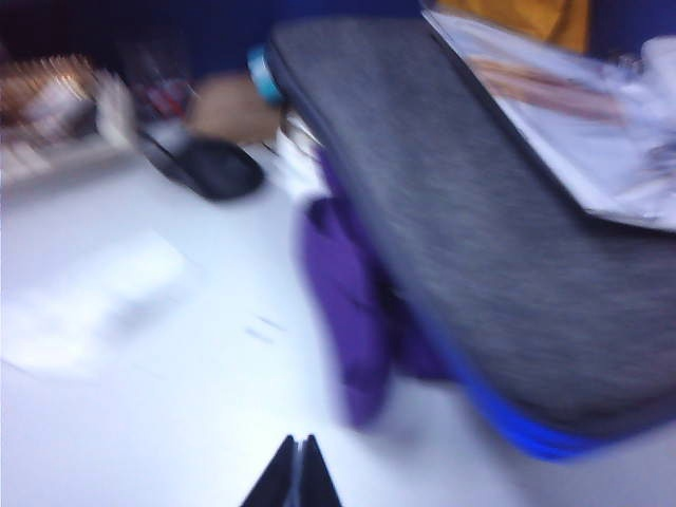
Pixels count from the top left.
- Give the depth of the point at [390, 402] relative to the camera.
- The depth is 0.238m.
- Range to the point at [212, 180]?
- About 0.412m.
- Please identify which of the point at [20, 82] and the point at [637, 405] is nearest the camera.
- The point at [637, 405] is in front.
- How distant is the point at [212, 180] from the point at [595, 356]?
- About 0.331m, straight-line.
- Does the point at [595, 356] appear closer to the camera than the point at [507, 487] in this picture?
- Yes.
- Report the depth value at the point at [449, 353].
- Depth: 0.174m.
